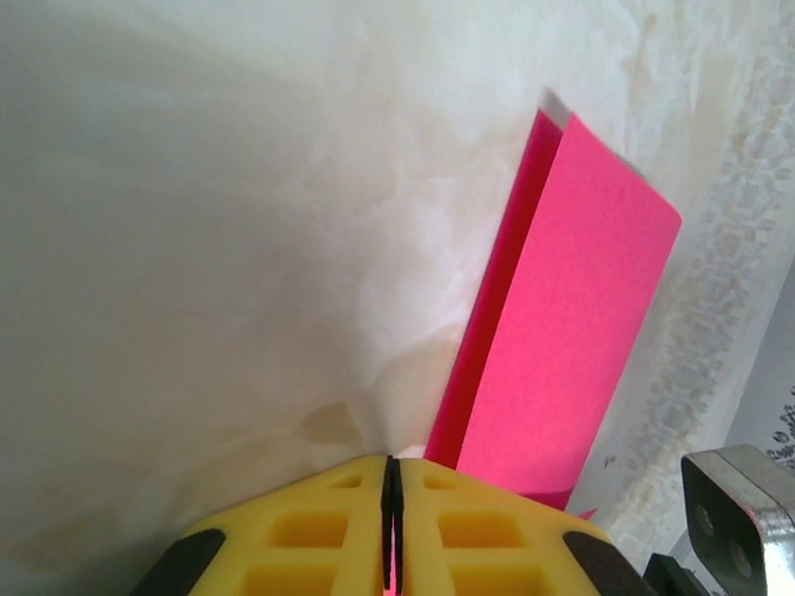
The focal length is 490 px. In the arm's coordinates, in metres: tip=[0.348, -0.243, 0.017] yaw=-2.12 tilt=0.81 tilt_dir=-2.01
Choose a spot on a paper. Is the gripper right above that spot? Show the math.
Paper: pixel (600, 239)
Going straight down, the gripper lands at: (385, 474)
Offset right in the picture ≈ 0.078 m
Offset up in the picture ≈ 0.034 m
Picture right, in the arm's axes = (cos(yaw), sin(yaw)) = (cos(-2.12), sin(-2.12)) = (-0.522, -0.853)
Picture up, in the arm's axes = (-sin(yaw), cos(yaw)) = (0.853, -0.522)
Move = offset right × picture right + offset up × picture up = 0.078 × (-0.522, -0.853) + 0.034 × (0.853, -0.522) = (-0.012, -0.084) m
New position = tip + move = (0.348, -0.243) + (-0.012, -0.084) = (0.336, -0.327) m
Length of the move = √((-0.012)² + (-0.084)²) = 0.085 m
Lined up (within 0.02 m)? 0.085 ≥ 0.02, so no
